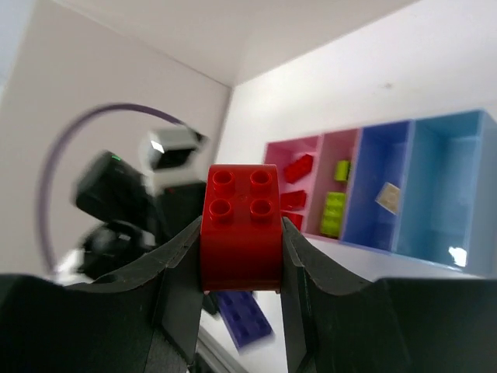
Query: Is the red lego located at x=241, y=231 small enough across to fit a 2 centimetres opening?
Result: no
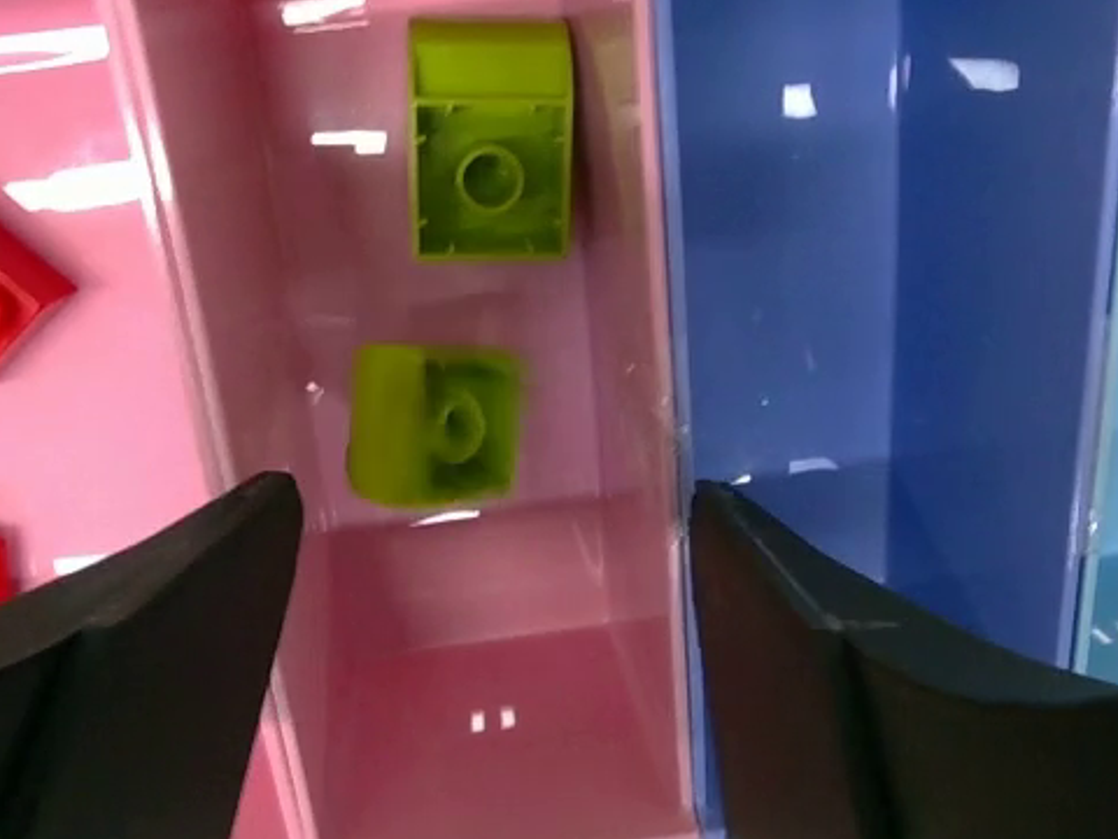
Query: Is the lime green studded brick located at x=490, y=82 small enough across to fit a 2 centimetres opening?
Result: no
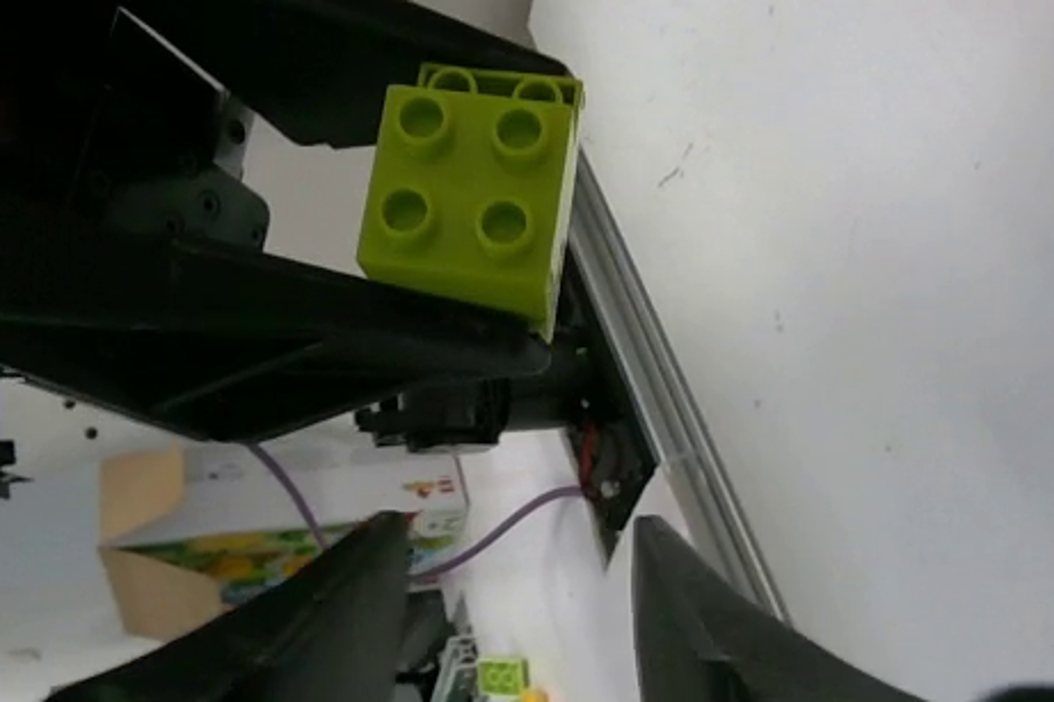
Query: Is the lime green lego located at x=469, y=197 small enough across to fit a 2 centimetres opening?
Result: no
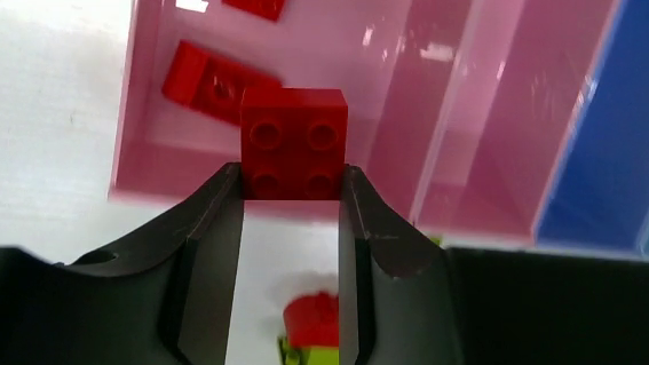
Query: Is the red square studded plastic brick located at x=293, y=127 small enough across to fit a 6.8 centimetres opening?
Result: yes
